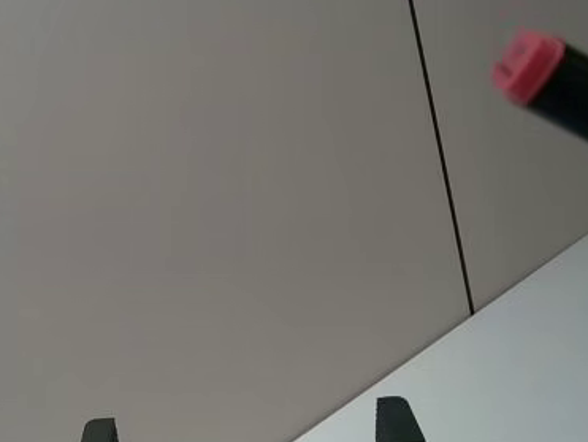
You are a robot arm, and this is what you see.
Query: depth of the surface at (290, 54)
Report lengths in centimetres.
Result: Approximately 40.0 centimetres.
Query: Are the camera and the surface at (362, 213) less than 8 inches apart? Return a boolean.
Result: False
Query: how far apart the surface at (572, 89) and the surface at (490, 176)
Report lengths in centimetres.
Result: Approximately 41.4 centimetres.
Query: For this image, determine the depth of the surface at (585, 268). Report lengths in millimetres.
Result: Approximately 568 millimetres.
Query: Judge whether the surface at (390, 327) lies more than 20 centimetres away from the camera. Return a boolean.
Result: True
